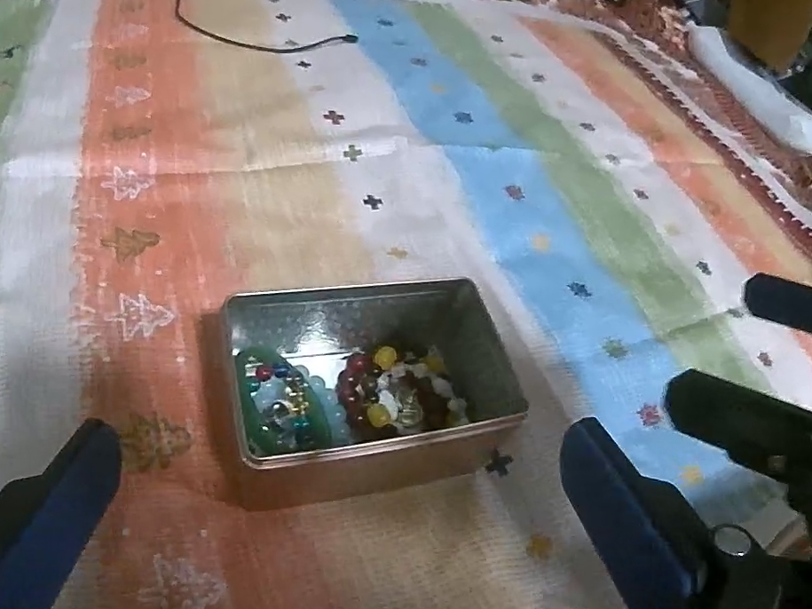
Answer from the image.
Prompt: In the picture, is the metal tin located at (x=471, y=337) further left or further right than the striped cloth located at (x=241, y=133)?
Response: right

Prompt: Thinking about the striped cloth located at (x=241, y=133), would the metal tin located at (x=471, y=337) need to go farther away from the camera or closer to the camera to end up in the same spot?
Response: farther

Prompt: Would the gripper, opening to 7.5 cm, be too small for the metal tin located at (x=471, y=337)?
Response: yes

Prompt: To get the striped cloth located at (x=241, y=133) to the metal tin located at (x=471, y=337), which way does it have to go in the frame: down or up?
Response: down

